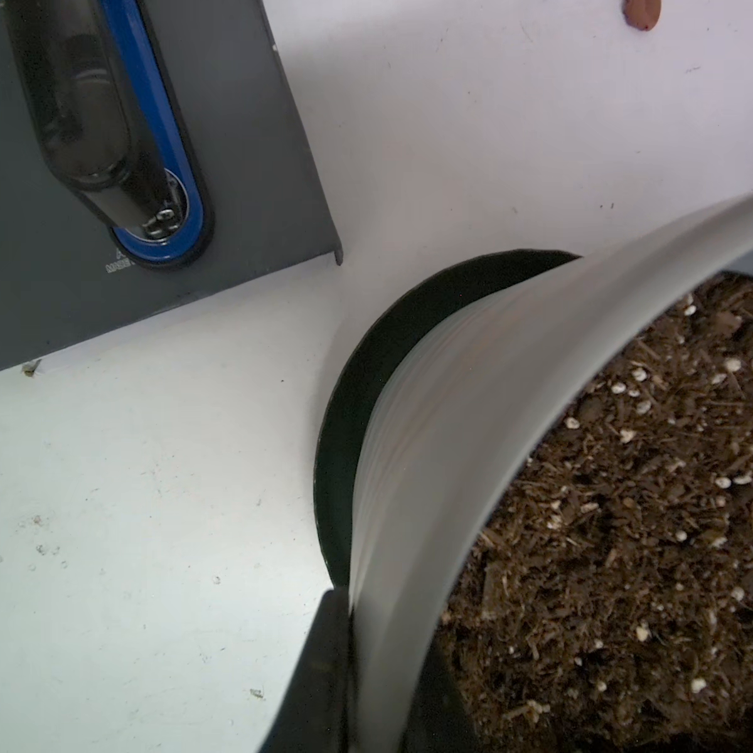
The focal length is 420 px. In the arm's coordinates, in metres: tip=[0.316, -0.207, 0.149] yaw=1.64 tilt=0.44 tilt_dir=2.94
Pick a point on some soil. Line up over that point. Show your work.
Soil: pixel (715, 542)
Going straight down, the gripper lands at: (375, 610)
Offset right in the picture ≈ 0.140 m
Offset up in the picture ≈ -0.016 m (measured in the arm's xy plane; from this camera angle, the point appears above the landing spot)
Picture right, in the arm's axes = (cos(yaw), sin(yaw)) = (cos(1.64), sin(1.64)) = (-0.069, 0.998)
Picture up, in the arm's axes = (-sin(yaw), cos(yaw)) = (-0.998, -0.069)
Move = offset right × picture right + offset up × picture up = 0.140 × (-0.069, 0.998) + (-0.016) × (-0.998, -0.069) = (0.006, 0.141) m
Goal = tip + move = (0.316, -0.207) + (0.006, 0.141) = (0.322, -0.066) m
Distance to move = √(0.006² + 0.141²) = 0.141 m
Lined up before the move (within 0.02 m)? 0.141 ≥ 0.02, so no
